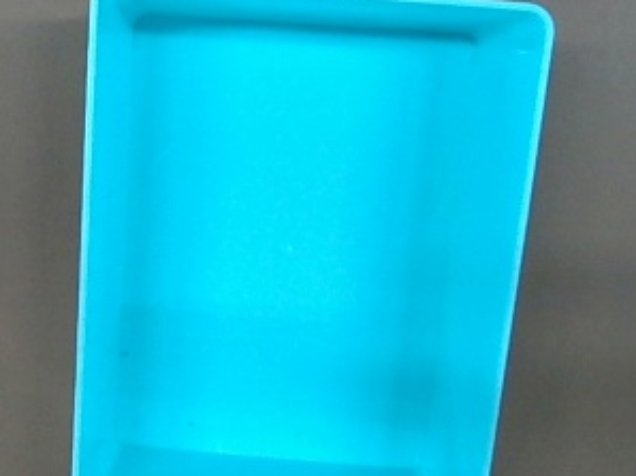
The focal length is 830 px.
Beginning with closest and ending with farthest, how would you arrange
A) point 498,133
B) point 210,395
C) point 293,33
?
point 498,133 < point 293,33 < point 210,395

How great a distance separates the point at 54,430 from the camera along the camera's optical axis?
1.859ft

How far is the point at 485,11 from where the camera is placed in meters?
0.450

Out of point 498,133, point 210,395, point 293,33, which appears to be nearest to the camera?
point 498,133

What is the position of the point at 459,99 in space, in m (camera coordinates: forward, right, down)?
(0.546, 0.088, -0.089)

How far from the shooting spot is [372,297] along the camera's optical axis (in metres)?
0.566

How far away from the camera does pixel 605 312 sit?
58.6 centimetres

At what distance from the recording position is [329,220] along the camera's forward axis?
55.4cm

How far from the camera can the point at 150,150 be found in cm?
53.4

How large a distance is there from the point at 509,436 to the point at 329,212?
20.2cm

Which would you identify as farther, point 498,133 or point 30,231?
point 30,231

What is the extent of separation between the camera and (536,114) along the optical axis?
17.76 inches

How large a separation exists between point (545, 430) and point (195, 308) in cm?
25.6

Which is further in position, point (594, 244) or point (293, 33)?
point (594, 244)

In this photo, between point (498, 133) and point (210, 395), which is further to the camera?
point (210, 395)

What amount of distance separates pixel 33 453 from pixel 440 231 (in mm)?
324

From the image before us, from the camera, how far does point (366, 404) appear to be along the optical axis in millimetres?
579

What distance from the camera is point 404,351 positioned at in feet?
1.886

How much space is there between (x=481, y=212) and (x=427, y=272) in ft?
0.225

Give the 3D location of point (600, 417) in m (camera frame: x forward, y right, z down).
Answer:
(0.600, 0.191, 0.123)

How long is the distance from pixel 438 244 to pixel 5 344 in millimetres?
303

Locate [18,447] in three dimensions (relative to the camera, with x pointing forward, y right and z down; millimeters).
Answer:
(566, -214, 150)

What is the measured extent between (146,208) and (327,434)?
0.201 m
